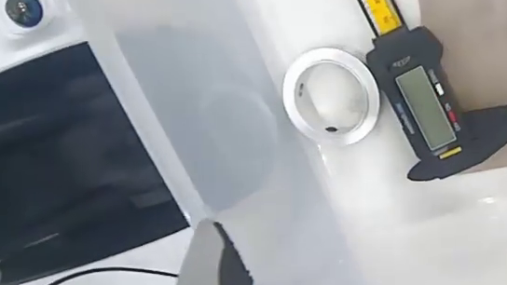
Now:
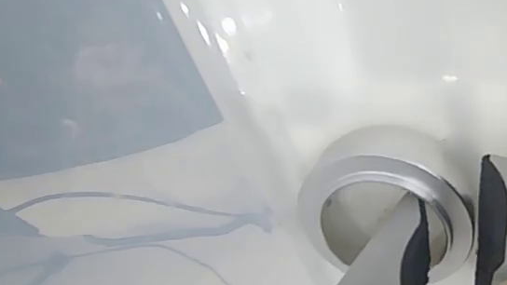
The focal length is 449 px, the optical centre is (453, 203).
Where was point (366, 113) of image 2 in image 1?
[333, 32]
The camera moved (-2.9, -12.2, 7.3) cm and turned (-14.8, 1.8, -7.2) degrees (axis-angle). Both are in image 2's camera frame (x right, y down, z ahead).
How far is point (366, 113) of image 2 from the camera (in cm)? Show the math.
Same point in image 1: (333, 32)
Lens distortion: small
Without the rotation = (333, 32) rotated by (14.8, -1.8, 7.2) degrees = (332, -139)
Disparity in y = -139 - 113 = -252 px
Pixels from centre = -139 - 203 = -342 px
Depth = (focal length · move down - pixels from centre · move ahead) / disparity = (449 · (-12.2) - (-342) · 7.3) / (-252) = (-5477.8 - (-2496.6)) / (-252) = -2981.2 / (-252) = 11.8 cm
